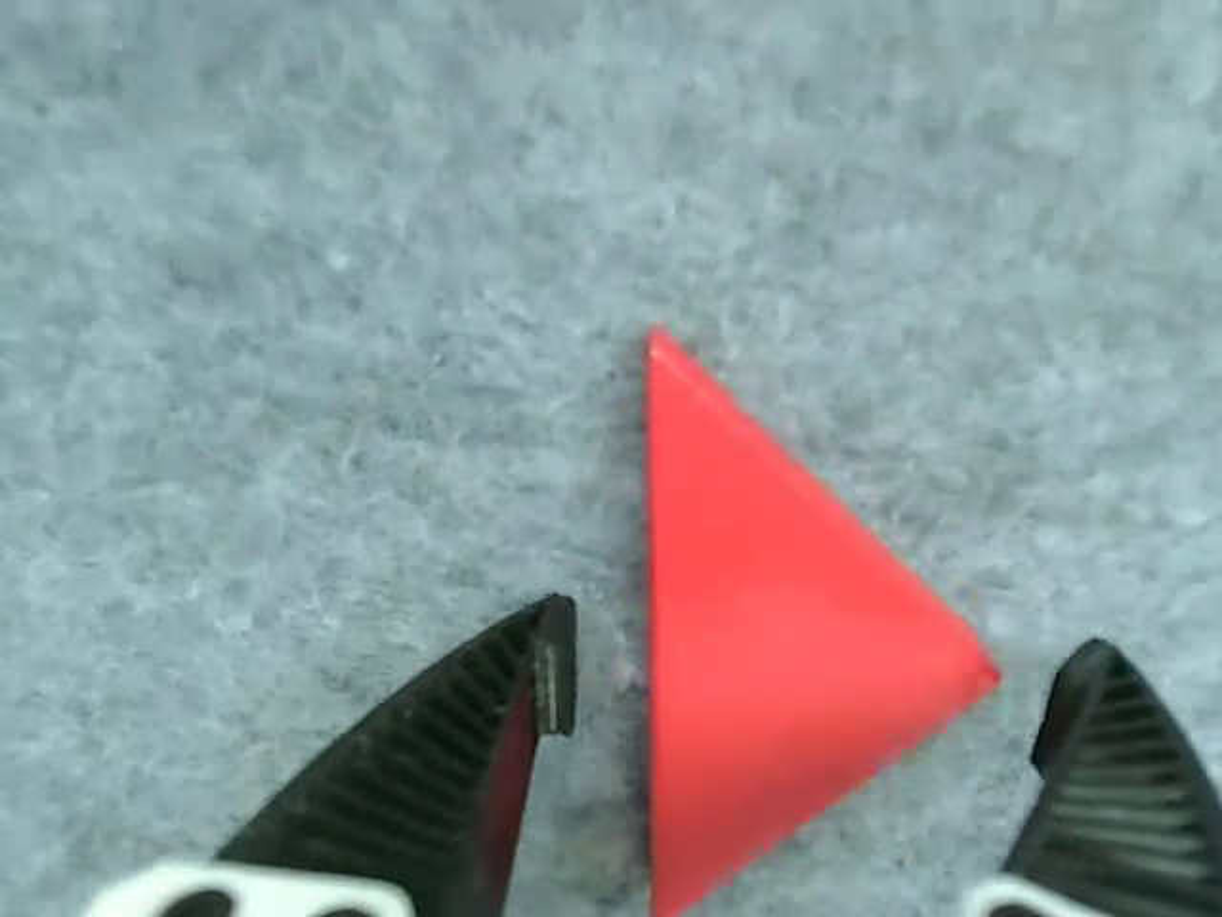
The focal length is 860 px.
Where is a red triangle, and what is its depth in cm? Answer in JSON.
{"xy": [808, 660], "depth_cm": 11.0}
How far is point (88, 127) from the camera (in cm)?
9.9
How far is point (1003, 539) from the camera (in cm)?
11.8
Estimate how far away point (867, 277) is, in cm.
10.5
